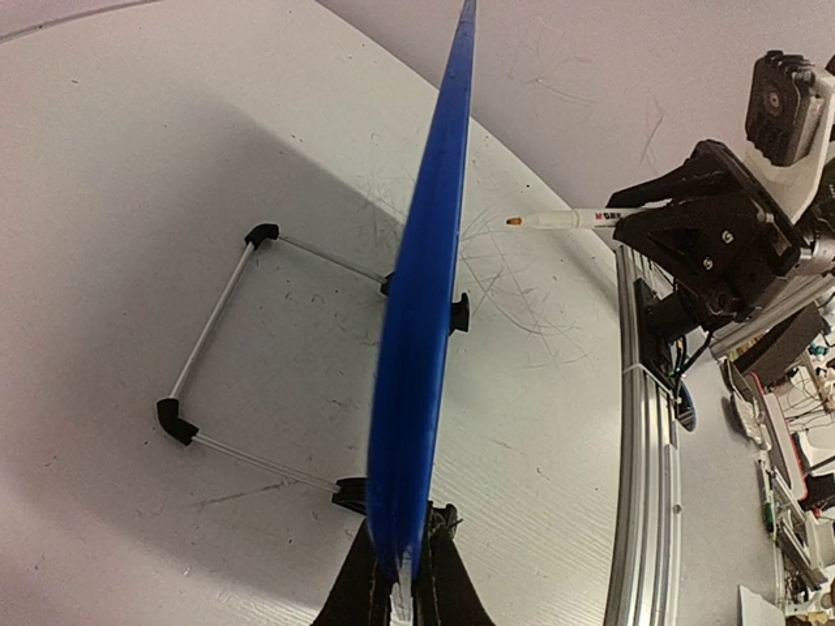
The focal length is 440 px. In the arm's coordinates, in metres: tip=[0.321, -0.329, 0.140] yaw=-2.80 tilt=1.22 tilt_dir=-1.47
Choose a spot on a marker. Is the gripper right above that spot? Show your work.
Marker: pixel (568, 219)
Going straight down, the gripper lands at: (256, 566)
Offset right in the image ~ 0.081 m
Offset up in the image ~ 0.145 m
Image right, in the arm's axes = (cos(yaw), sin(yaw)) = (cos(-2.80), sin(-2.80)) = (-0.942, -0.335)
Image up, in the arm's axes = (-sin(yaw), cos(yaw)) = (0.335, -0.942)
Move = offset right * image right + offset up * image up = 0.081 * (-0.942, -0.335) + 0.145 * (0.335, -0.942) = (-0.028, -0.164) m
New position = tip + move = (0.321, -0.329) + (-0.028, -0.164) = (0.293, -0.493) m
Length of the move = sqrt((-0.028)**2 + (-0.164)**2) = 0.166 m
Lined up (within 0.02 m)? 0.166 >= 0.02, so no
